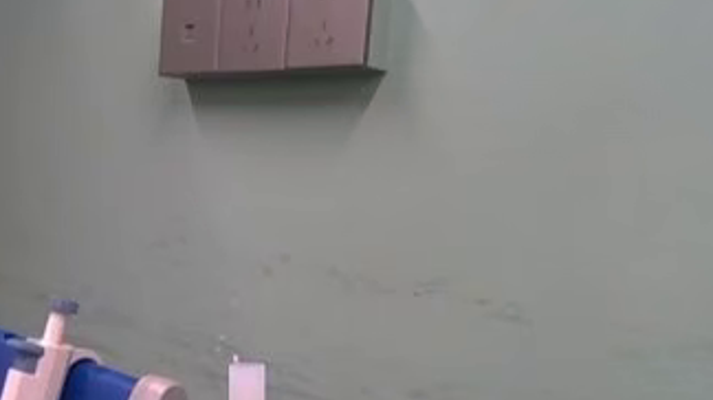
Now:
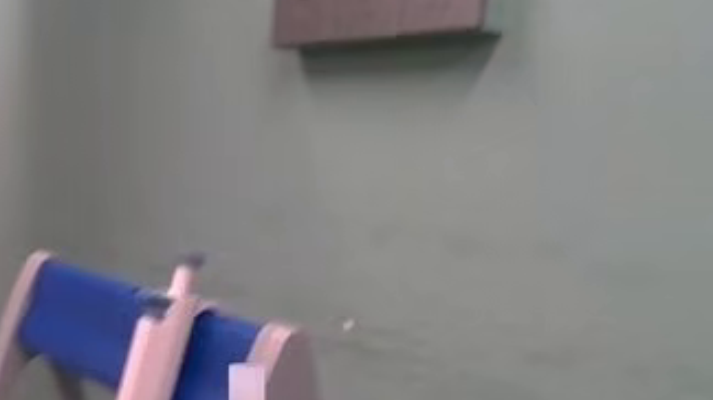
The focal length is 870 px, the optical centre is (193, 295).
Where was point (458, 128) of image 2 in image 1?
[343, 164]
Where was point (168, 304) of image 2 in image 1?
[40, 354]
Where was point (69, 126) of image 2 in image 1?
out of view
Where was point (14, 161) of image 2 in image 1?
out of view
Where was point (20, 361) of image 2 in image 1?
out of view
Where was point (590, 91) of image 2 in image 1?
[470, 131]
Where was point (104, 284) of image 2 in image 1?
out of view
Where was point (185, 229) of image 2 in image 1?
[71, 259]
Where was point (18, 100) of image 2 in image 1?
out of view
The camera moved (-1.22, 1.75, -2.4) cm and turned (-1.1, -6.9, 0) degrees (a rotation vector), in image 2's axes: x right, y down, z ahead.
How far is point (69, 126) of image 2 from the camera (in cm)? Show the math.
In image 1: out of view, so can't triangulate
Depth ≈ 134.6 cm
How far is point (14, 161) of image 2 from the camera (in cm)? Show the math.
In image 1: out of view, so can't triangulate
Depth ≈ 148.9 cm
